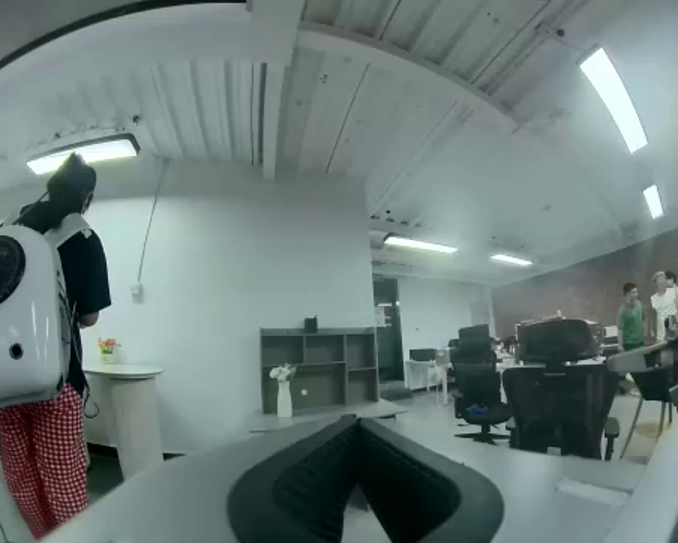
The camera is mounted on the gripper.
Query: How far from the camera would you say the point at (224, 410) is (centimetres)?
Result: Looks like 140.6 cm.
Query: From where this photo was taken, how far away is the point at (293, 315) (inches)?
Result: Its depth is about 70.6 in.
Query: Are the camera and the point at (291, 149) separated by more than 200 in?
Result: no
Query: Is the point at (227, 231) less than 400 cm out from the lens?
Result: yes
